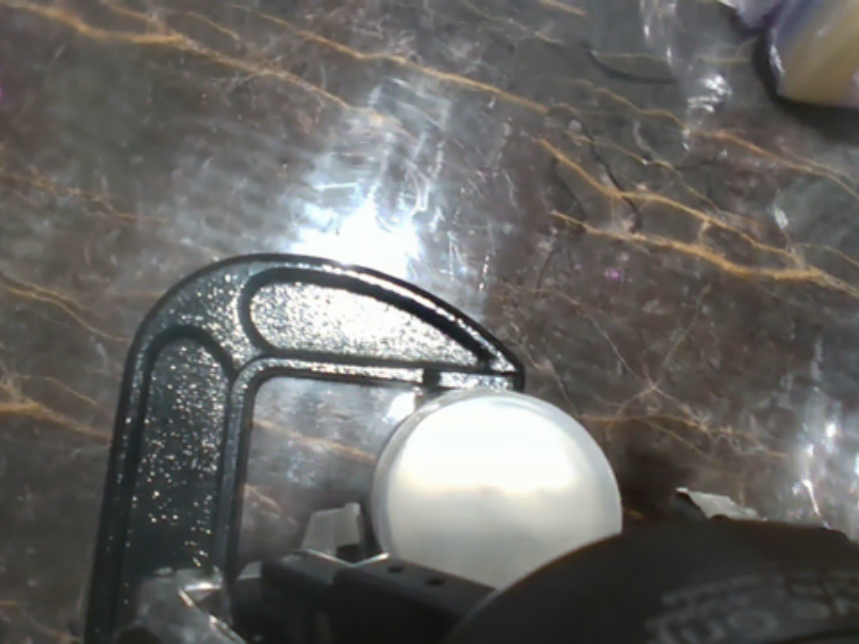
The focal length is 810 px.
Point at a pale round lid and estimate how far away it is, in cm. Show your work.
Location: (493, 489)
Opposite edges: (379, 536), (590, 434)
Size in pixels = sqrt((590 - 379)**2 + (536 - 434)**2) = 234 px
True size ~ 6.2 cm
Distance from the camera = focal length * true size / size in pixels = 810 * 6.2 / 234 = 21.5 cm
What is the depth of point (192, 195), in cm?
30.3
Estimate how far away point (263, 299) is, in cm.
28.5
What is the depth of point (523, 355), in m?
0.304
